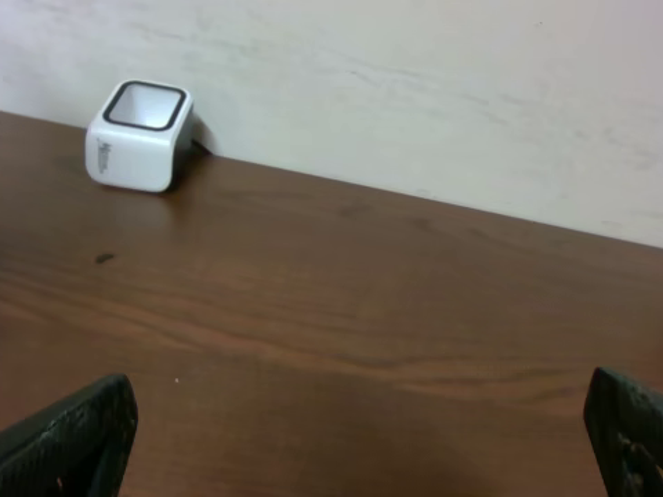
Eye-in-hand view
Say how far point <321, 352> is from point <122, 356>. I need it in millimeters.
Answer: 135 millimetres.
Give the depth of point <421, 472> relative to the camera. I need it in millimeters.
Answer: 265 millimetres.
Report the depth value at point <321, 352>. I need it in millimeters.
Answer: 335 millimetres.
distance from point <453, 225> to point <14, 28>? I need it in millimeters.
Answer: 591 millimetres.
